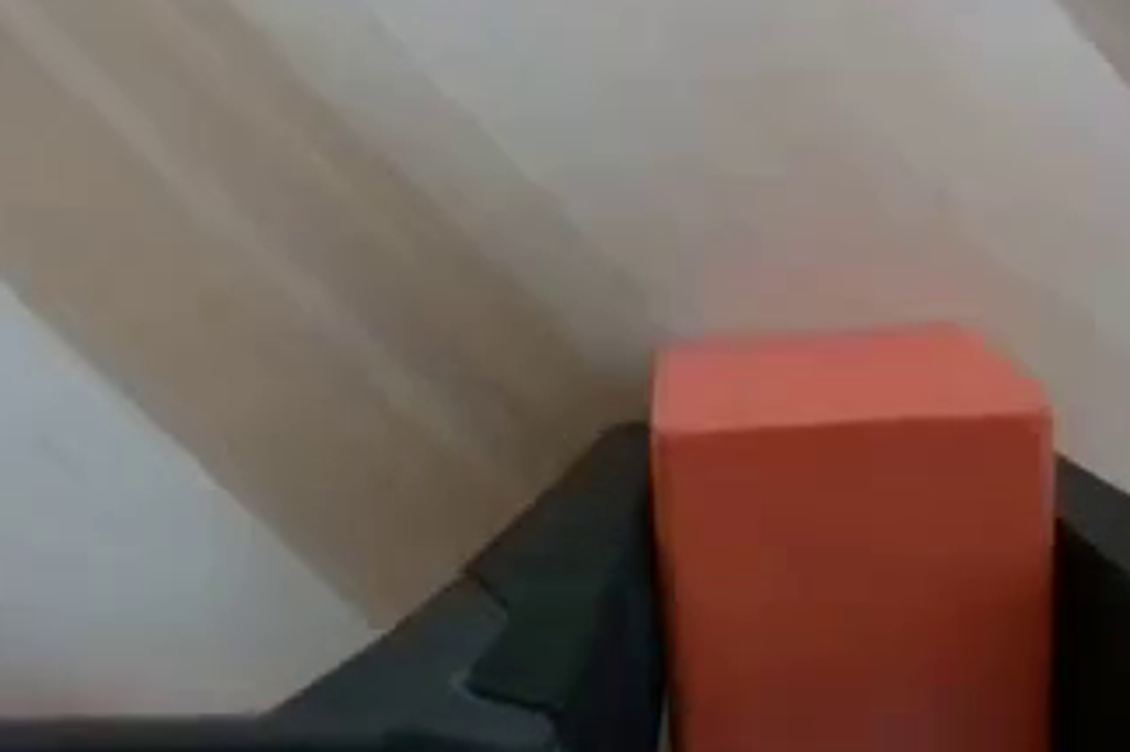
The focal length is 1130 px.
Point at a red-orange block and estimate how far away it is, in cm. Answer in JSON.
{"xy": [848, 568], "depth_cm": 8.0}
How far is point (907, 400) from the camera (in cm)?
8.2
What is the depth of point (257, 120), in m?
0.103
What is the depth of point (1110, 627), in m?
0.074
